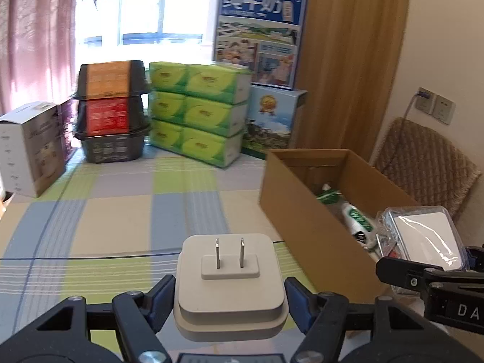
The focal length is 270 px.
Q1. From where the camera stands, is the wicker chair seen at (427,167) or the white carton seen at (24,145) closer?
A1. white carton

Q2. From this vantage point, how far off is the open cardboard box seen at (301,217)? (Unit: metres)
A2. 0.41

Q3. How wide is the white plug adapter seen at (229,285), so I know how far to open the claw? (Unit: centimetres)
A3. 5

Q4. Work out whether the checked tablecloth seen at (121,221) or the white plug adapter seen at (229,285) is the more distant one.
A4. checked tablecloth

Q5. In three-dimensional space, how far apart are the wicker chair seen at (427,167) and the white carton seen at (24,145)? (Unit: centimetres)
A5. 112

